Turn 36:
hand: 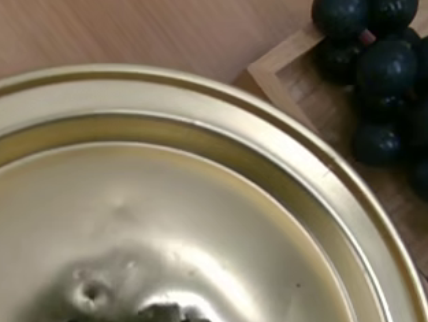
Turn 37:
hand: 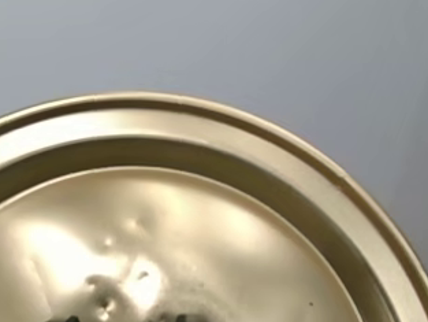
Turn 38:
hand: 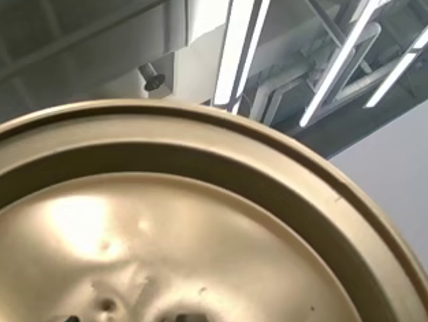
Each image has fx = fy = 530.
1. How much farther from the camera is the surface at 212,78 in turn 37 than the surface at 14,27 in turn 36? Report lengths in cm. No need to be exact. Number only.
23
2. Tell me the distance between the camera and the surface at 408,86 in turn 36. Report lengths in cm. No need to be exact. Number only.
20
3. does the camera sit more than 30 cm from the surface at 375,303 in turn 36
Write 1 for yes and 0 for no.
0
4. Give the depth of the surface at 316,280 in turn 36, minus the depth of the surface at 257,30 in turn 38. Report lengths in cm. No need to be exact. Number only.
-253
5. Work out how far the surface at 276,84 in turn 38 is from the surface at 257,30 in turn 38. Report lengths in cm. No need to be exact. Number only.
194
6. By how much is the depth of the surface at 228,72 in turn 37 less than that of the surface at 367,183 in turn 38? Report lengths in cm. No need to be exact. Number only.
10
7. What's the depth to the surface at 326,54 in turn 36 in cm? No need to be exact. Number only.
21
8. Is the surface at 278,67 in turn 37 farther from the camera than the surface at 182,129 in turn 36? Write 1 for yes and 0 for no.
1
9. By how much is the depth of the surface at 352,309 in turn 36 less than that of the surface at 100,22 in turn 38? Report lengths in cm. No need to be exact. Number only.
213
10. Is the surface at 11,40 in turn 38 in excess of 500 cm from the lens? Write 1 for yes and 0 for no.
0
